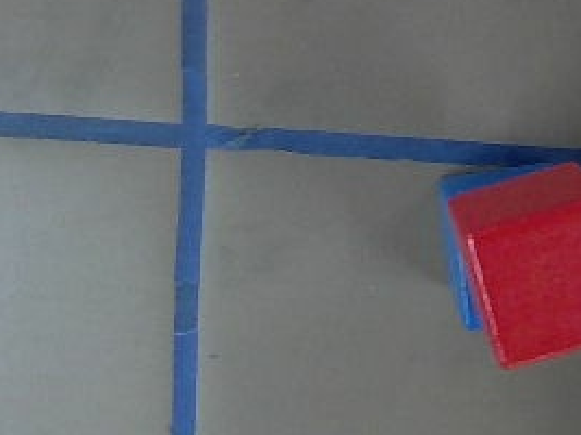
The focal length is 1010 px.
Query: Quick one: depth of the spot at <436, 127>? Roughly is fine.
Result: 403 mm.
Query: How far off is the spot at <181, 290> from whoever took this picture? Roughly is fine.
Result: 424 mm.
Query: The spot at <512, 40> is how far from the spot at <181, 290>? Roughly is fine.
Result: 168 mm.
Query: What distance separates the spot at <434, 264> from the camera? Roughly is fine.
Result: 418 mm.
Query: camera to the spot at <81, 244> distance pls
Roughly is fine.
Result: 420 mm.
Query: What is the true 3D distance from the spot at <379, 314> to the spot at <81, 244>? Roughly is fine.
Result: 126 mm.
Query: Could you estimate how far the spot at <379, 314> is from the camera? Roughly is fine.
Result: 424 mm.
